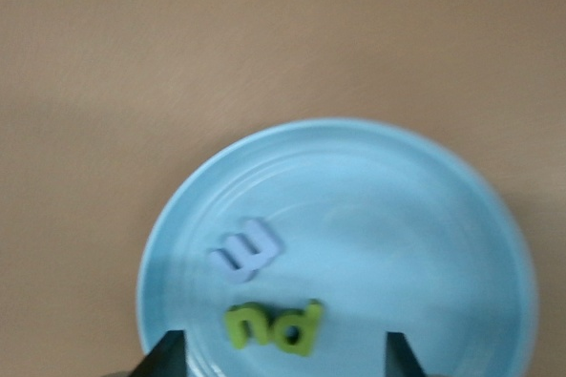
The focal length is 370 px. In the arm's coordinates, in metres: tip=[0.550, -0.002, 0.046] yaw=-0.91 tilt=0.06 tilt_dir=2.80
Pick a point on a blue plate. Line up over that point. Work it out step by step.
Blue plate: pixel (395, 236)
Where the gripper would land: (293, 320)
Error right in the image ≈ 0.056 m
Error up in the image ≈ 0.045 m
Image right, in the arm's axes = (cos(yaw), sin(yaw)) = (cos(-0.91), sin(-0.91)) = (0.614, -0.790)
Image up, in the arm's axes = (-sin(yaw), cos(yaw)) = (0.790, 0.614)
Move = error right × image right + error up × image up = 0.056 × (0.614, -0.790) + 0.045 × (0.790, 0.614) = (0.070, -0.017) m
Target = tip + move = (0.550, -0.002) + (0.070, -0.017) = (0.620, -0.019) m
Distance to move = √(0.070² + (-0.017)²) = 0.072 m
Lined up to begin with (within 0.02 m)? 0.072 ≥ 0.02, so no
